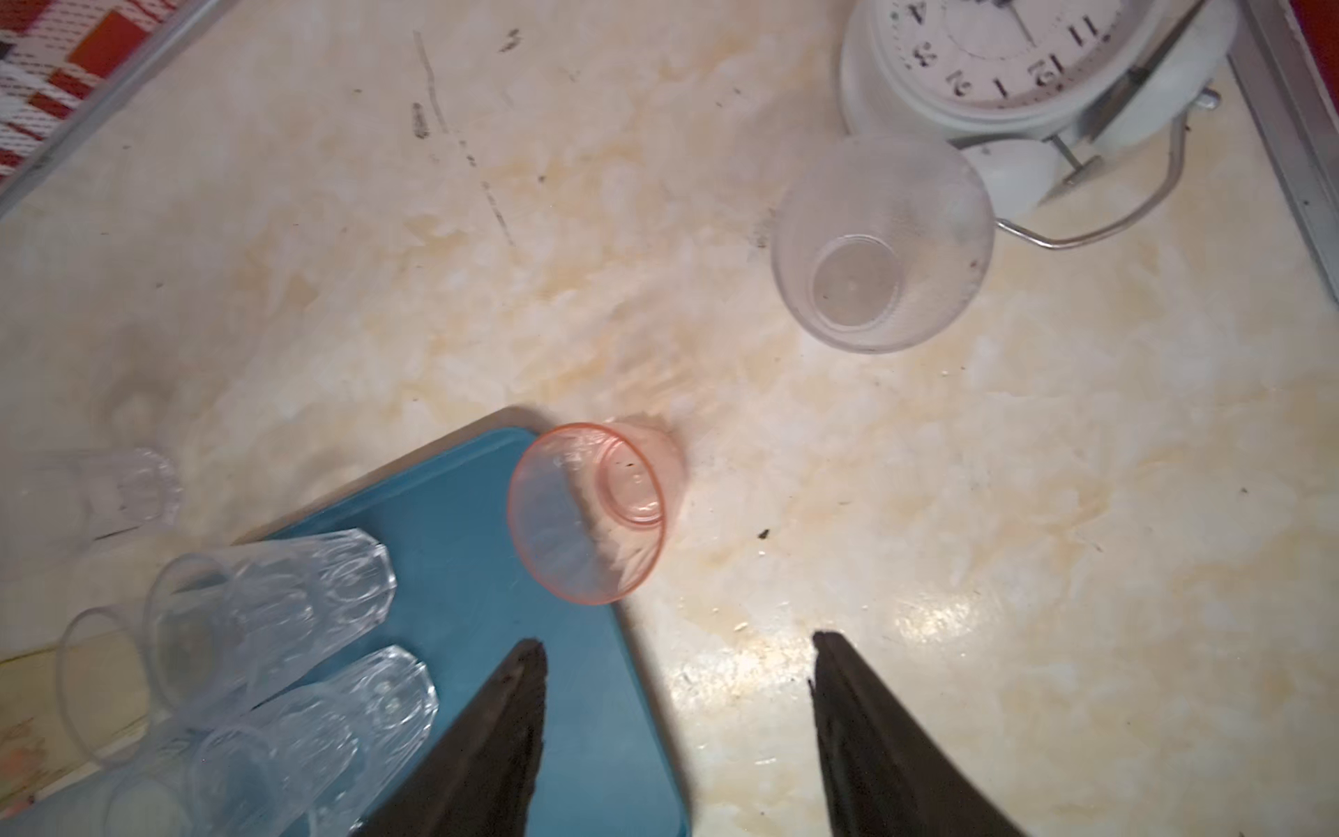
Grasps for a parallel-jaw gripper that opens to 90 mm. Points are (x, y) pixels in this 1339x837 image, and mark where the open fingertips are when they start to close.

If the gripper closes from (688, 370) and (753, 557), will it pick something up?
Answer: No

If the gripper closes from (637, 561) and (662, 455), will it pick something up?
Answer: No

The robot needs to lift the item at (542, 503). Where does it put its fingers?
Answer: [[561, 415], [649, 590]]

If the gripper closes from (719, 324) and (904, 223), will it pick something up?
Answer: No

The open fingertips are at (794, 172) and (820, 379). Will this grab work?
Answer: Yes

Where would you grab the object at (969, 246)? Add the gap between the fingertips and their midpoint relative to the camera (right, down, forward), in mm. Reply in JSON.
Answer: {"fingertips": [[773, 213], [967, 321]], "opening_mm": 90, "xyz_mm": [81, -58, 198]}

